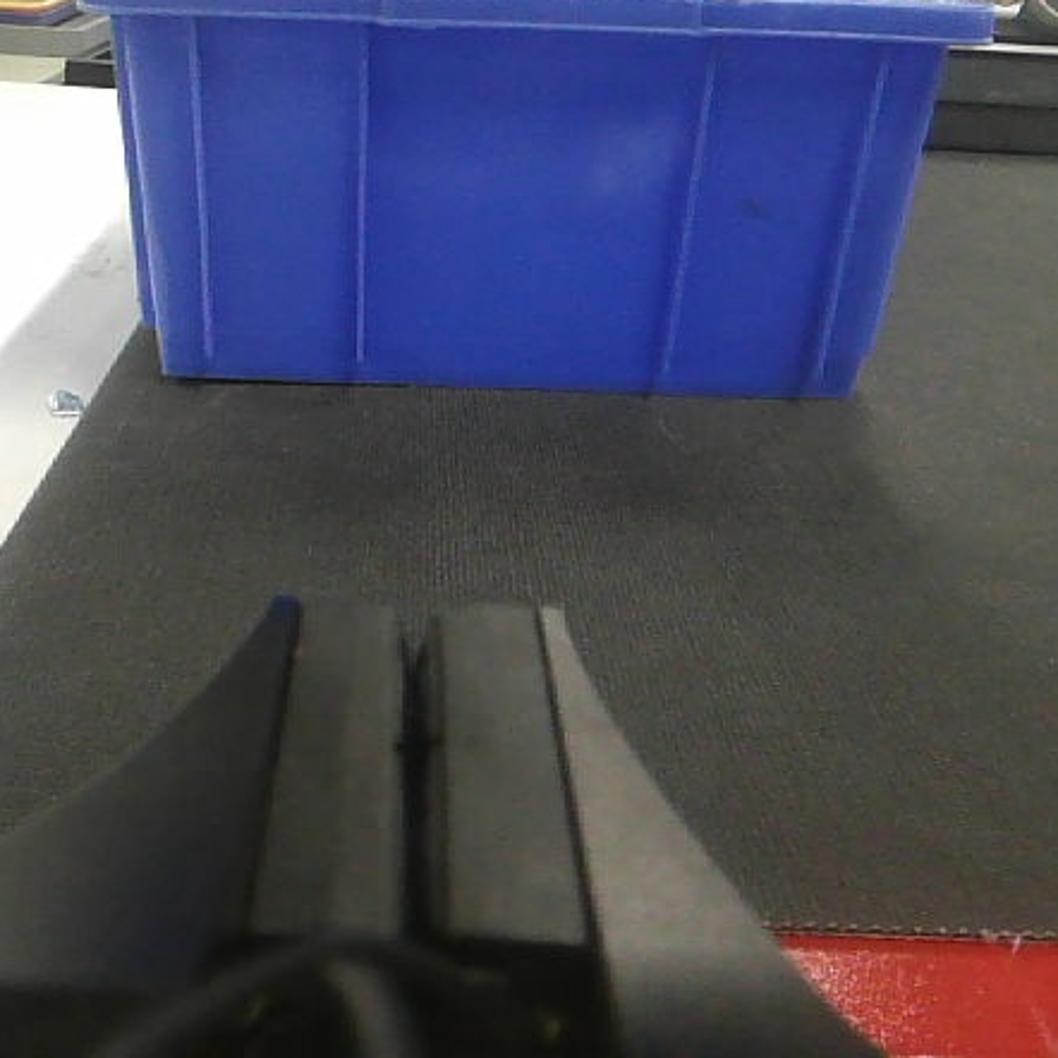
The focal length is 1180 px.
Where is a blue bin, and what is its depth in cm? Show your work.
Pixel: (477, 159)
Edges: (127, 145), (914, 171)
Span in the image = √((914 − 127)² + (171 − 145)²) = 787 px
Physical span ≈ 31.7 cm
Depth = focal length × physical span / span in the image = 1180 × 31.7 / 787 = 47.5 cm
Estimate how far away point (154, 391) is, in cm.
51.1
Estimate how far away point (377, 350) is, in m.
0.511
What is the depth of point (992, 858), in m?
0.281
